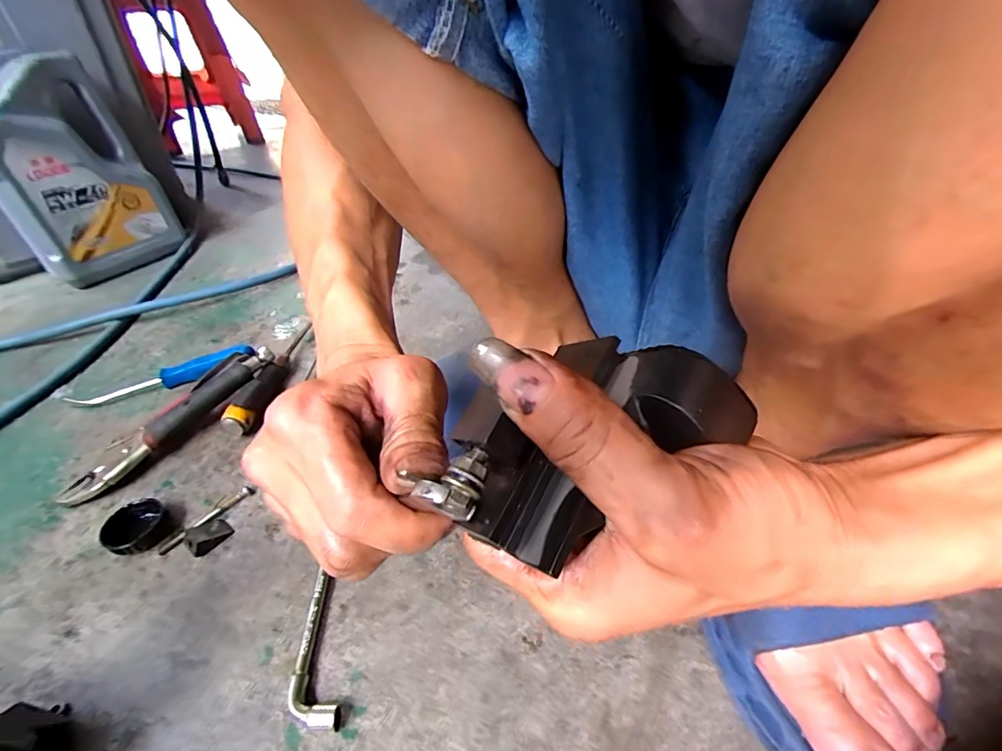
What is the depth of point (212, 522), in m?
0.37
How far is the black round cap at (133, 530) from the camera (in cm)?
37.6
